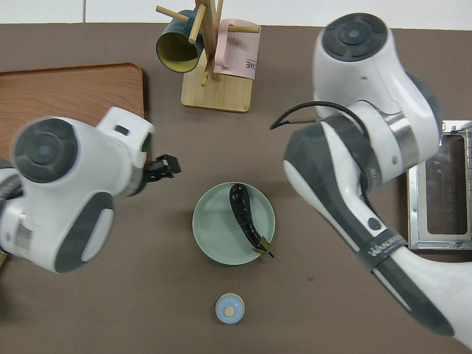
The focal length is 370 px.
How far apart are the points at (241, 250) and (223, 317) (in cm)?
15.0
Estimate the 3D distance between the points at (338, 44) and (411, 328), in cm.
69.0
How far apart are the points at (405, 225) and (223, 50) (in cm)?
54.1
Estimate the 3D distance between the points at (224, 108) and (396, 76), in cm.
52.9
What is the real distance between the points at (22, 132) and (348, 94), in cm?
76.8
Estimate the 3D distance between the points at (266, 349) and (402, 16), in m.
0.839
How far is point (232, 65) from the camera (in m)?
0.684
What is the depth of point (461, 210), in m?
0.843
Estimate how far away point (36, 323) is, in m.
0.815
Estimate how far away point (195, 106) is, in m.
0.871
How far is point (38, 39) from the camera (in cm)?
88.3
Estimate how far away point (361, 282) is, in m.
0.840
